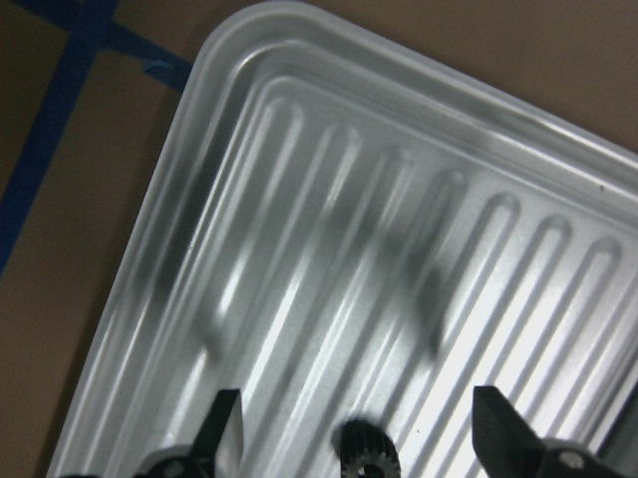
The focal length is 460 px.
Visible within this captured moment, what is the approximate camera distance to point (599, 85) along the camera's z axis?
6.15 inches

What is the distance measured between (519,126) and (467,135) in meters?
0.018

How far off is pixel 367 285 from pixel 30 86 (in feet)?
0.430

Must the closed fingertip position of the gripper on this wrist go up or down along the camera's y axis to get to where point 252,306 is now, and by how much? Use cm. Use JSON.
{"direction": "up", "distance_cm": 3.4}

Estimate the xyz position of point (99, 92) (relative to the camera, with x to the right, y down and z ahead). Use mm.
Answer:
(-73, -48, 152)

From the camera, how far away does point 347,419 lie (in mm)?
175

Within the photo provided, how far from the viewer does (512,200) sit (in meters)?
0.162

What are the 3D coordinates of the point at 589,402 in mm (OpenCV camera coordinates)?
(103, 63, 177)

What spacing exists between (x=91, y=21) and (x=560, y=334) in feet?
0.640

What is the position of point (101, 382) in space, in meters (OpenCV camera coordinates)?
(-0.080, 0.053, 0.169)

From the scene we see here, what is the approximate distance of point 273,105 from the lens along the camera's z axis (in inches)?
6.05

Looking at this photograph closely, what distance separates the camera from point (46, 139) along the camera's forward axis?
154 millimetres

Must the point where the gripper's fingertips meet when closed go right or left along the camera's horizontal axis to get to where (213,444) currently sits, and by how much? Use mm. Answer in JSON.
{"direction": "left", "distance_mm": 39}

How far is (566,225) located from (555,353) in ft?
0.158

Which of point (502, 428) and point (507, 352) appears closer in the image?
point (502, 428)

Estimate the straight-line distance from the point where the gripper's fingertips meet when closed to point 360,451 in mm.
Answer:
20

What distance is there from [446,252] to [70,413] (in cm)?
15.0

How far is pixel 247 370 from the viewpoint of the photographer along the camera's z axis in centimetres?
17.0

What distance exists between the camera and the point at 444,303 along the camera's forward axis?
0.168m

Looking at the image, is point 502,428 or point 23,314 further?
point 23,314

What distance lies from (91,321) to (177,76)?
3.59 inches

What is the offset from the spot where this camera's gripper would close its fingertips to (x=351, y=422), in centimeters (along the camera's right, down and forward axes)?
(0.0, 1.2, 1.5)

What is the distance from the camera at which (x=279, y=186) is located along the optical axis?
159 millimetres

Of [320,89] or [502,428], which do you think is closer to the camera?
[502,428]

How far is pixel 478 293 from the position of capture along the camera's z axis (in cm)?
16.8
